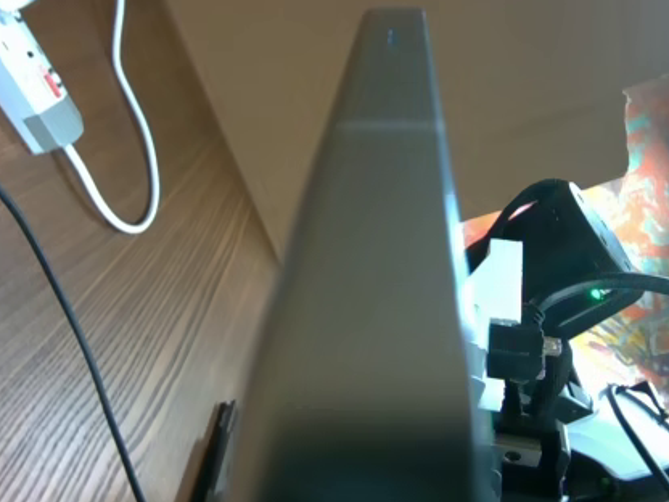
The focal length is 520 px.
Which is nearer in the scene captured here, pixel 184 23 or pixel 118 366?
pixel 118 366

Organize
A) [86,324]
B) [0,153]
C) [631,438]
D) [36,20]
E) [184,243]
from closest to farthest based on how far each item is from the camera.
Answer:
[631,438] → [0,153] → [86,324] → [36,20] → [184,243]

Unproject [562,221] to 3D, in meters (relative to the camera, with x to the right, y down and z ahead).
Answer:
(0.099, -0.013, 0.217)

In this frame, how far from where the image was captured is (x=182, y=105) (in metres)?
0.752

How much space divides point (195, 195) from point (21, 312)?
346 millimetres

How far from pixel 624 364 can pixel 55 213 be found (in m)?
2.944

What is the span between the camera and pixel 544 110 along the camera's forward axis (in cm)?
80.9

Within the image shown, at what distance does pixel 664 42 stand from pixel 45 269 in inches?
33.92

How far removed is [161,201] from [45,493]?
1.106 ft

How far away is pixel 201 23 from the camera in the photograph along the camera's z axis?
804 mm

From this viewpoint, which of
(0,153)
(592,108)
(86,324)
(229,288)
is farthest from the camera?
(592,108)

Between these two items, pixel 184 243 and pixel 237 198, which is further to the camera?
pixel 237 198

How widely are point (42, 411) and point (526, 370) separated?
0.368m

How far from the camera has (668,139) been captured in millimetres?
2131

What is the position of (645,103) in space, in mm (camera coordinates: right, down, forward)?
(1321, -627, 2079)

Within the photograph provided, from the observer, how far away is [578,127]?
0.821 m

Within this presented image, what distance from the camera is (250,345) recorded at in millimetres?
695

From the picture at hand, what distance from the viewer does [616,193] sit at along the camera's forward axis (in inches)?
89.45

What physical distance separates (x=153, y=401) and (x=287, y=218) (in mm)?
489

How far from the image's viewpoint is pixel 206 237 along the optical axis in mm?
716

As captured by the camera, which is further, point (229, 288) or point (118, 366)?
point (229, 288)

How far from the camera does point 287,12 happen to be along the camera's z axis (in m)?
0.780

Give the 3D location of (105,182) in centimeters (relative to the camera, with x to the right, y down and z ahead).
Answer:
(-22.1, -6.6, 53.1)
